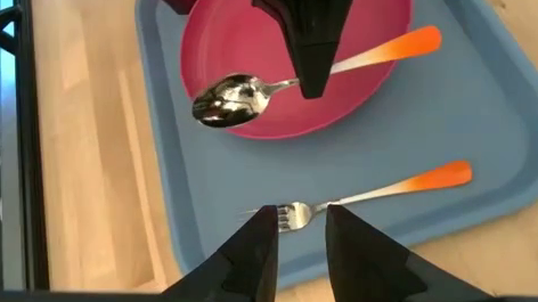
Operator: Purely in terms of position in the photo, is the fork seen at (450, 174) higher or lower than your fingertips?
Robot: In the photo, the fork seen at (450, 174) appears higher than the fingertips.
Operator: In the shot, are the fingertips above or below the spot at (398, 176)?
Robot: In the shot, the fingertips are below the spot at (398, 176).
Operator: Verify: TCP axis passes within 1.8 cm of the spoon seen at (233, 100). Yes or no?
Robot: No
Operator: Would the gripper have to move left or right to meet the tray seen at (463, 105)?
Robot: I'd say right.
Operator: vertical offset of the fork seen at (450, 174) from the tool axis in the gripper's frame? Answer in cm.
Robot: Go 6.4 cm down.
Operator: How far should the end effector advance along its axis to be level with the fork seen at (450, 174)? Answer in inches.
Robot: Approx. 7.8 in.
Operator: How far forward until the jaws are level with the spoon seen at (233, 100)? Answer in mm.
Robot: 140 mm along the approach axis.
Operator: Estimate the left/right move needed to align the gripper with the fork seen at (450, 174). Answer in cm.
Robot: 14.9 cm right, roughly.
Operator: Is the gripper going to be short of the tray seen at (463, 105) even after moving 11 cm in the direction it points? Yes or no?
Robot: Yes
